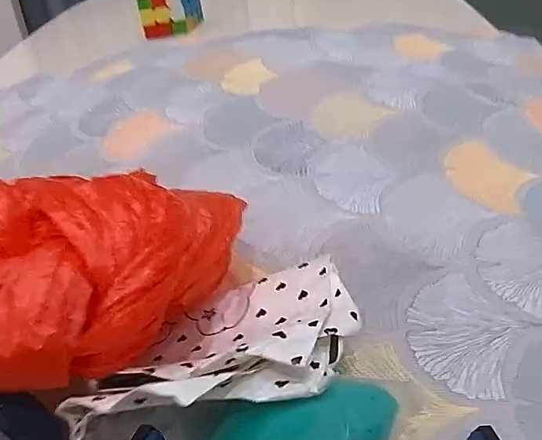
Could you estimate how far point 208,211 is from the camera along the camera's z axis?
14.7 cm

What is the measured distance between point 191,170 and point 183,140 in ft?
0.12

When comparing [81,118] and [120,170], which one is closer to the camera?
[120,170]

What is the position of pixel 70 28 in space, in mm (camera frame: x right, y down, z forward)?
(-320, -317, 689)

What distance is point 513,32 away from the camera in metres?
1.00

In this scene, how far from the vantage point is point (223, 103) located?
316mm

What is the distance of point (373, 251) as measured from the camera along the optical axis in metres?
0.19

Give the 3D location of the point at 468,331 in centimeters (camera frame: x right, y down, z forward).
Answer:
(6.8, 3.7, 15.5)

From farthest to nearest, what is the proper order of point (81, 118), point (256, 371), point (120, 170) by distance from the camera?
point (81, 118), point (120, 170), point (256, 371)

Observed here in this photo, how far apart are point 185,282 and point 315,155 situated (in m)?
0.14

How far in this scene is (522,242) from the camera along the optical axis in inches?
7.33

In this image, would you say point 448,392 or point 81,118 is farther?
point 81,118

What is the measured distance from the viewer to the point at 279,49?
37.7cm

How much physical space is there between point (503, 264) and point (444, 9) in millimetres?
444

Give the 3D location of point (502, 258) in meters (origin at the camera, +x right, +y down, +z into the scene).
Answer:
(0.093, 0.013, 0.180)

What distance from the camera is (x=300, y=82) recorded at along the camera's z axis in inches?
12.90

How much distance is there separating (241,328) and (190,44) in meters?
0.35

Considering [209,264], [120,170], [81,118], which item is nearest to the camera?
[209,264]

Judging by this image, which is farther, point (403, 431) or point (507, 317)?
point (507, 317)

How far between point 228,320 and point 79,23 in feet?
2.42

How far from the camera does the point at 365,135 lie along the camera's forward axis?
10.40 inches

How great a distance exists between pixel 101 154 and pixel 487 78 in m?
0.27

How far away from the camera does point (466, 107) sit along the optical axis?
28.3 cm
